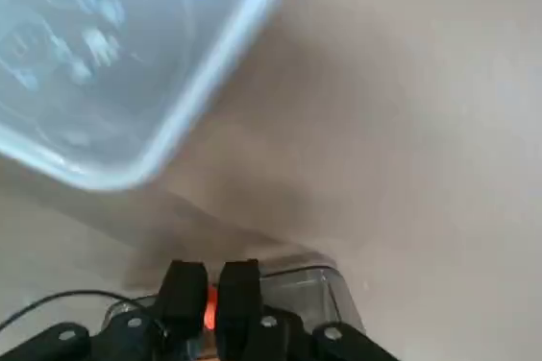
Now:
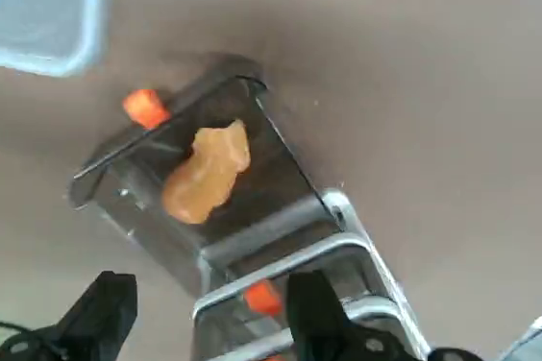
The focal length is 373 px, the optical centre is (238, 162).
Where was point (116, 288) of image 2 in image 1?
on the gripper
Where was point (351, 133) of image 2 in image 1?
[383, 316]
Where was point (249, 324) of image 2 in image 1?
out of view
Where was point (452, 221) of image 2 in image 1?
out of view
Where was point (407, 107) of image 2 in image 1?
[448, 306]
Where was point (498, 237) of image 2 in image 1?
out of view
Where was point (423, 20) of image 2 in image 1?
[503, 242]
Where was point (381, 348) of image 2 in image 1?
on the gripper
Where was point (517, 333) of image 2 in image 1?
out of view
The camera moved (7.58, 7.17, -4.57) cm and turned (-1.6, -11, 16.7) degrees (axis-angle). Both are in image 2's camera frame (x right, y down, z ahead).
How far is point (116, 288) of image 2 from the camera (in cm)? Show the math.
In image 1: it moves with the camera, so can't triangulate
Estimated depth ≈ 12.0 cm
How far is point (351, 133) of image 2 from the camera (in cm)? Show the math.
In image 1: (383, 316)
Lens distortion: small
Without the rotation = (383, 316) rotated by (1.6, 11, -16.7) degrees = (513, 257)
Disparity in x = 513 - 351 = 162 px
Pixels from centre = 513 - 238 = 275 px
Depth = (focal length · move right - pixels from centre · move ahead) / disparity = (373 · 7.58 - 275 · (-4.57)) / 162 = (2827.34 - (-1256.75)) / 162 = 4084.09 / 162 = 25.2 cm
